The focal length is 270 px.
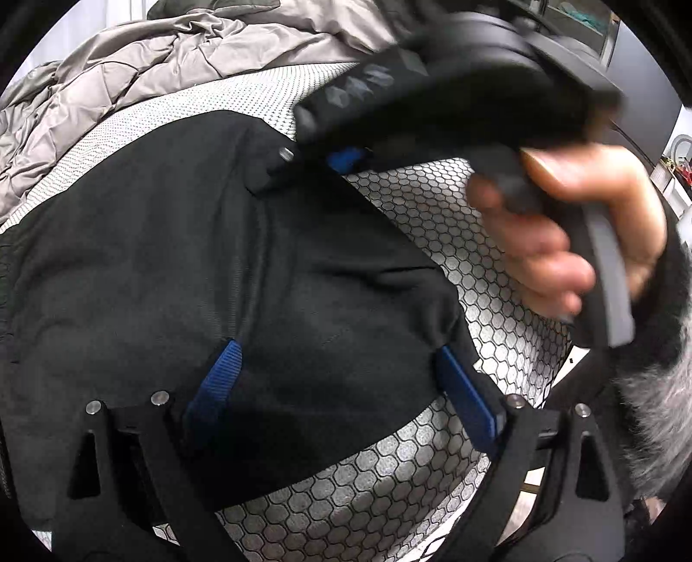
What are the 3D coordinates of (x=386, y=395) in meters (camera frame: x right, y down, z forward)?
(0.021, 0.050, 0.103)

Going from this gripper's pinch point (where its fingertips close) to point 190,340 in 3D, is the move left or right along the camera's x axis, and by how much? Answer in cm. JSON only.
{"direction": "left", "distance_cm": 6.4}

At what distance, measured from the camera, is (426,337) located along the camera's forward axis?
0.115 metres

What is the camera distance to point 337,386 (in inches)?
4.06

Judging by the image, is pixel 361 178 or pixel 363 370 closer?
pixel 363 370

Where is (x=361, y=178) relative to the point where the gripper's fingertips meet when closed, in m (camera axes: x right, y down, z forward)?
(0.018, -0.105, 0.054)

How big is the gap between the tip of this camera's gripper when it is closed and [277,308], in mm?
36

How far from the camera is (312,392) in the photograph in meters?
0.101

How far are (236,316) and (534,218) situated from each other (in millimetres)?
132

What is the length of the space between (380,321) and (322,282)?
3.3 cm

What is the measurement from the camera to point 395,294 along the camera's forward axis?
12.5 centimetres

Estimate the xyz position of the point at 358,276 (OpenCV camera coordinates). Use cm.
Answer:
(1.0, 0.0, 12.9)

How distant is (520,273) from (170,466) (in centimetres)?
14.0

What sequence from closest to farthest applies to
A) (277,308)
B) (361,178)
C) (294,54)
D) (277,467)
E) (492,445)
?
(492,445) < (277,467) < (277,308) < (361,178) < (294,54)

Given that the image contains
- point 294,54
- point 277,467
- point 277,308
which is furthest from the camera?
point 294,54

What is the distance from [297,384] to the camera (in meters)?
0.102

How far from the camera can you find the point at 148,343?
3.88 inches

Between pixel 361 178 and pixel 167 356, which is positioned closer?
pixel 167 356

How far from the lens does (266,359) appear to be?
10.7cm

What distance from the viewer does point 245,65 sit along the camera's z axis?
430mm

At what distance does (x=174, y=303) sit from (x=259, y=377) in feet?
0.174

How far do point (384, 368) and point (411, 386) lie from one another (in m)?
0.015

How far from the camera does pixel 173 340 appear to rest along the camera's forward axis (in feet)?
0.334

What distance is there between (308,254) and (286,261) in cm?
1.1

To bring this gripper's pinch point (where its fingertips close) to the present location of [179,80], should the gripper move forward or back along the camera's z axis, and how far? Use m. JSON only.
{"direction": "forward", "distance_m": 0.253}

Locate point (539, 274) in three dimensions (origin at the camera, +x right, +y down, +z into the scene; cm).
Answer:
(8.3, -0.1, 8.8)

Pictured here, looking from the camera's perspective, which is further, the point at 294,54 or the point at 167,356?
the point at 294,54
